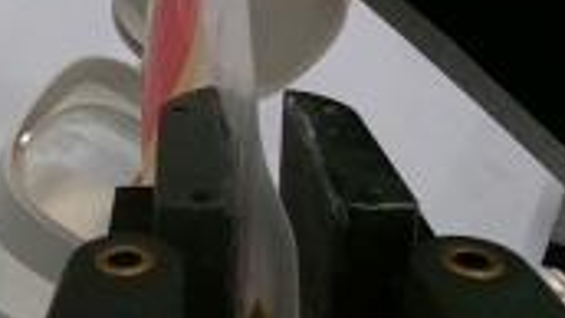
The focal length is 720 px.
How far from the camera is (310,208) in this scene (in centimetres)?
9.4

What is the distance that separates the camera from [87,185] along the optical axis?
329 millimetres

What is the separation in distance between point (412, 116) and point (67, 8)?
23.8 cm

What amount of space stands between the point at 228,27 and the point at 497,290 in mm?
60

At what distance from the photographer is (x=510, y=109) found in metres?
1.30

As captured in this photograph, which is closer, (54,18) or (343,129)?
(343,129)

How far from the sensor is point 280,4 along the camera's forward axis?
240 millimetres

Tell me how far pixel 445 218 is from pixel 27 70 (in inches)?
10.65

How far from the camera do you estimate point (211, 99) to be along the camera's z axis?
0.11 metres

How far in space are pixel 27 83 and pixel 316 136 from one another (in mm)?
286

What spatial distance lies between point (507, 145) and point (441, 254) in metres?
0.47

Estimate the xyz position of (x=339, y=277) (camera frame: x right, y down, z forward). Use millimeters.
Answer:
(6, 14, 84)

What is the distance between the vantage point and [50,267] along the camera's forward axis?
234 mm

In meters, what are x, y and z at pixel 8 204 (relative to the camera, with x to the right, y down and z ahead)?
(-0.089, 0.015, 0.221)

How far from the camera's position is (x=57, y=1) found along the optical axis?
1.246ft

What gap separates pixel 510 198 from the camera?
510 millimetres

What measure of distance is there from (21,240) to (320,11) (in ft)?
0.41

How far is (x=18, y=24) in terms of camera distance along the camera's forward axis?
14.15 inches

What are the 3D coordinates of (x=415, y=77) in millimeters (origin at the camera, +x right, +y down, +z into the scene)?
(90, -57, 509)
